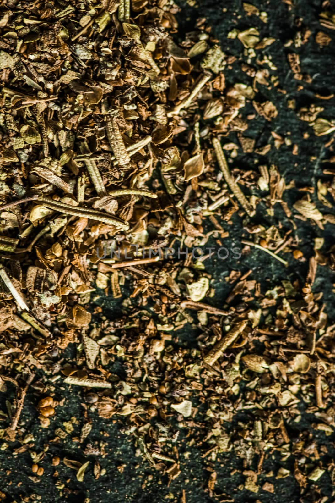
How far is pixel (305, 273) from where the picture was taken? Tell me briefly.
About 68 mm from the camera.

Estimate how far from the lens the dried stalk piece located at (85, 212) is. Tell me briefly.
Its depth is about 60 mm.

Measure the dried leaf fragment located at (116, 140) to the dried stalk piece located at (85, 212), straight line. Tell me briefly.
Roughly 9 mm in a straight line.

What depth would a depth sensor at the camera report for the dried leaf fragment located at (116, 140)? Tell me briefly.
About 60 mm.

Could you estimate how far pixel (183, 290) is from the camera? Tell me briefly.
It's 66 mm away.

Find the depth of pixel (200, 381). Tell me briefly.
The camera is 66 mm from pixel (200, 381).

